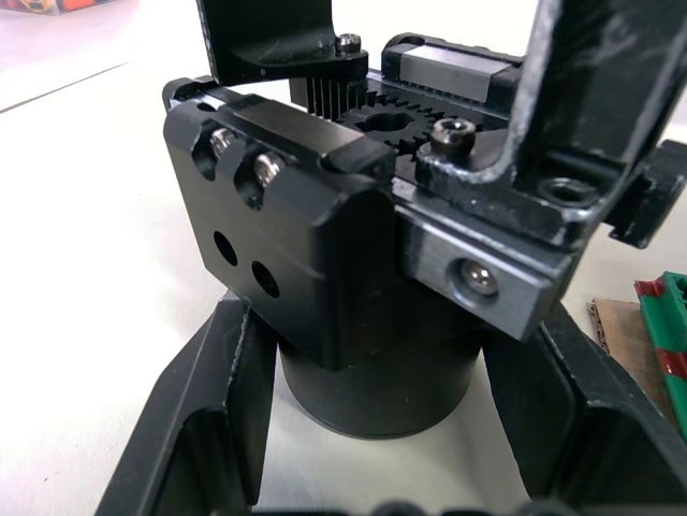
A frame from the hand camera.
Say which is more distant from the camera: the surface at column 174, row 149 or the surface at column 158, row 294. Tell me briefly.
Answer:
I think the surface at column 158, row 294.
Distance of the surface at column 384, row 387 from the lens? A rough figure will do. Tell me briefly.
Answer:
Roughly 7 cm from the viewpoint.
Is the surface at column 115, row 311 further away from the camera than the surface at column 259, row 360?
Answer:
yes
The surface at column 378, row 273 is how far from the surface at column 384, row 387? A rough figure will do. Tell me briefly.
Answer:
Estimated: 3 cm.
Between the surface at column 207, row 259 and the surface at column 115, row 311, what's the distance? A rough figure will do. Tell me briefly.
Answer:
That's roughly 6 cm.
